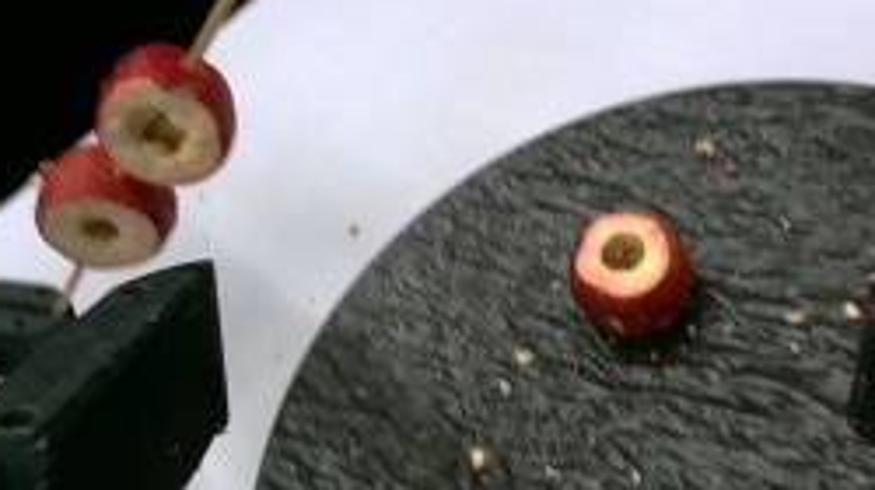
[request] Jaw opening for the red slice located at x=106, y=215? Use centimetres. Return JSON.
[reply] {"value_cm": 3.0}
